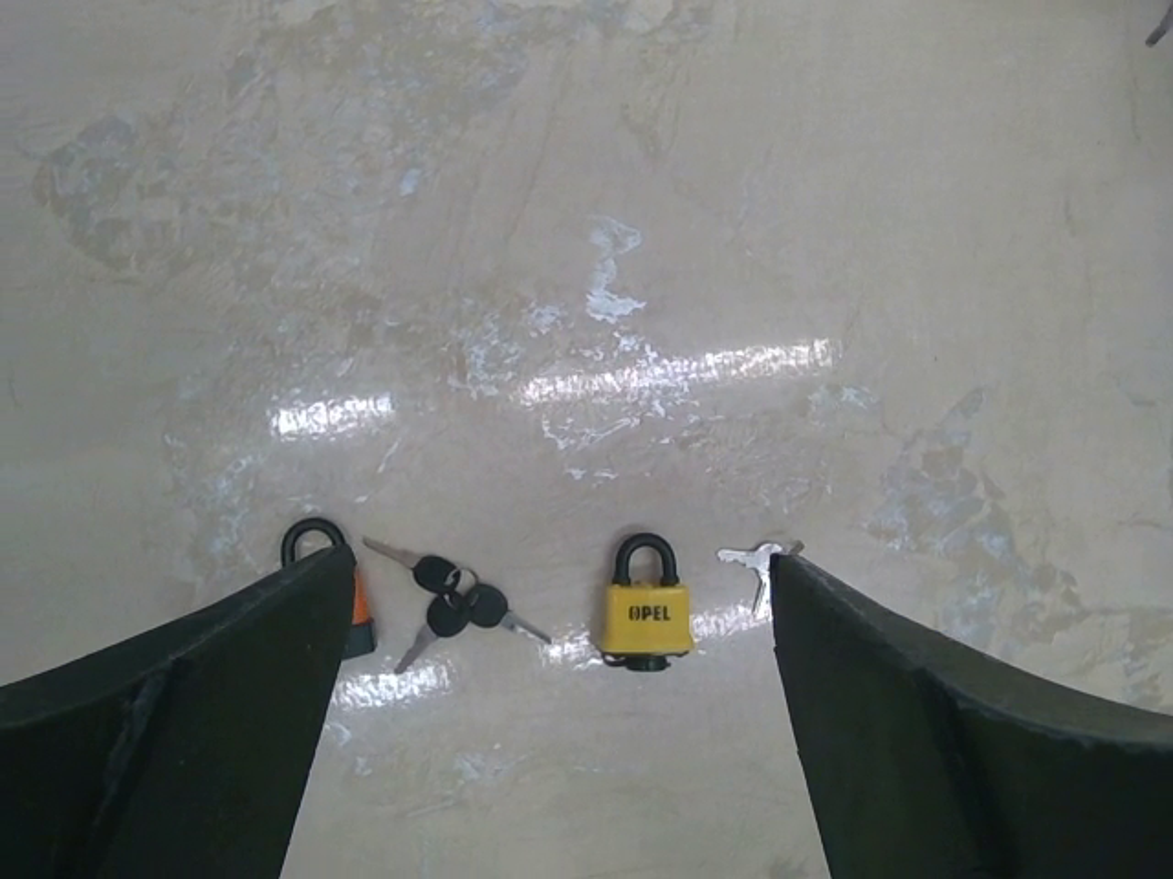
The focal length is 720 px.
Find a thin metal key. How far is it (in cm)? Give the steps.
Position in the image: (437, 575)
Edge pixels: (364, 541), (463, 587)
Span in pixels = √((463 - 364)² + (587 - 541)²) = 109 px
Actual span ≈ 5.8 cm
Distance = focal length × actual span / span in pixels = 720 × 5.8 / 109 = 38.3 cm
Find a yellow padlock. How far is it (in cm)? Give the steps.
Position in the image: (649, 627)
Edge pixels: (647, 533), (647, 671)
Span in pixels = 671 - 533 = 138 px
Actual span ≈ 7.3 cm
Distance = focal length × actual span / span in pixels = 720 × 7.3 / 138 = 38.1 cm
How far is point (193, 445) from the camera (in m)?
0.360
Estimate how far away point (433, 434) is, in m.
0.382
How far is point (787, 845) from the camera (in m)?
0.424
